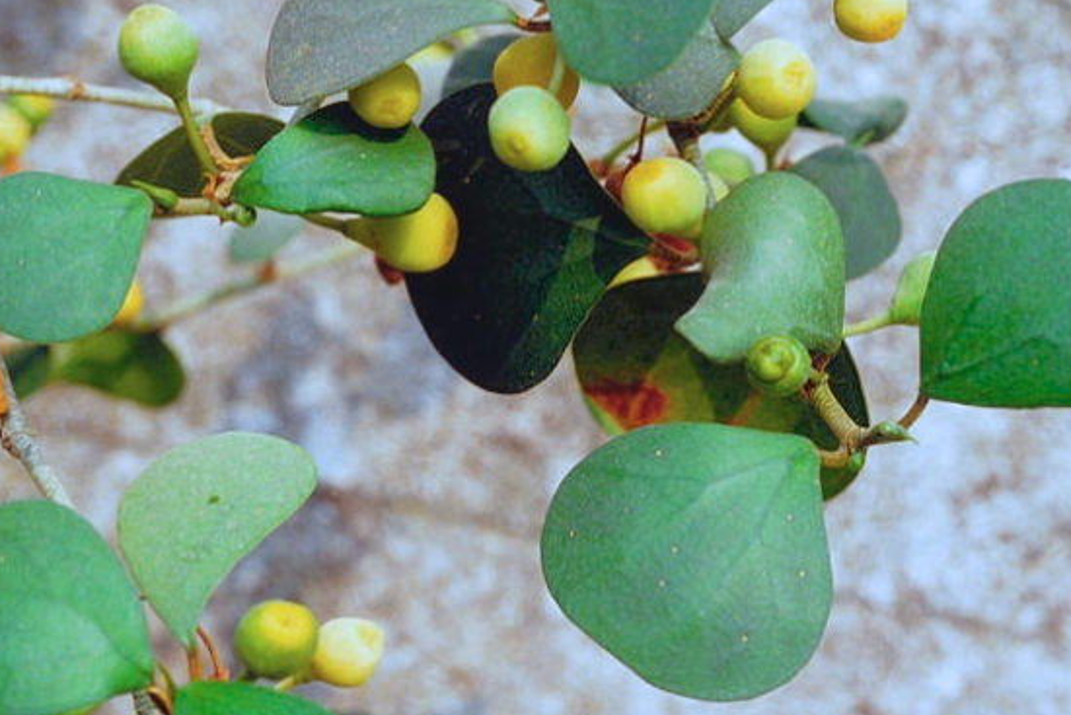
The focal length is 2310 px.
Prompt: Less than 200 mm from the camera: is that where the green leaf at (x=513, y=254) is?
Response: no

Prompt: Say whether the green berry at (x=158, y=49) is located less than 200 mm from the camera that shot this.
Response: no

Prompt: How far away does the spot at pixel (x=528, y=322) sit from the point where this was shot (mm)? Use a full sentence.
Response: The distance from the camera to the spot at pixel (x=528, y=322) is 304 mm.

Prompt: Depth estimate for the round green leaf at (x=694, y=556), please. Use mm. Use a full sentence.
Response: The camera depth at the round green leaf at (x=694, y=556) is 270 mm.

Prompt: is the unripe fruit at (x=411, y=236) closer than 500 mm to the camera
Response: yes

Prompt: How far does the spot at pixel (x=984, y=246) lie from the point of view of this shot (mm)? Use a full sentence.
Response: The spot at pixel (x=984, y=246) is at a depth of 282 mm.

